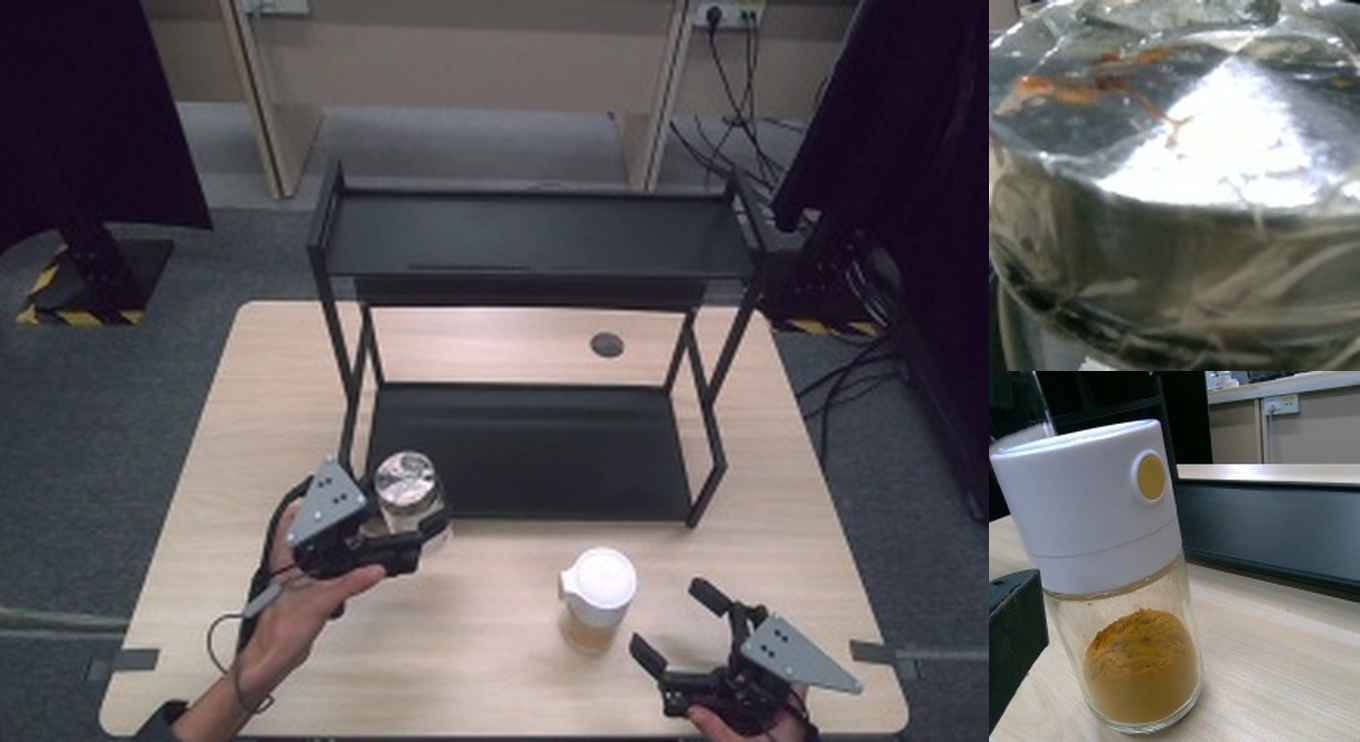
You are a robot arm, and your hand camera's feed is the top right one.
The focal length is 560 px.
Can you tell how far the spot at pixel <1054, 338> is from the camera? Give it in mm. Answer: 59 mm
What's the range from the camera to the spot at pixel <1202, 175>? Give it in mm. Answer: 50 mm
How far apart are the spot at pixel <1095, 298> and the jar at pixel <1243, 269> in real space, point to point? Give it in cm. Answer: 1.5 cm
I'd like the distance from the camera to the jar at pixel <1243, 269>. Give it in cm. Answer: 4.8 cm
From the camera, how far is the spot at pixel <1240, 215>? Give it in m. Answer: 0.046 m
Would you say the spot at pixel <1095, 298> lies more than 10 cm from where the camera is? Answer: No
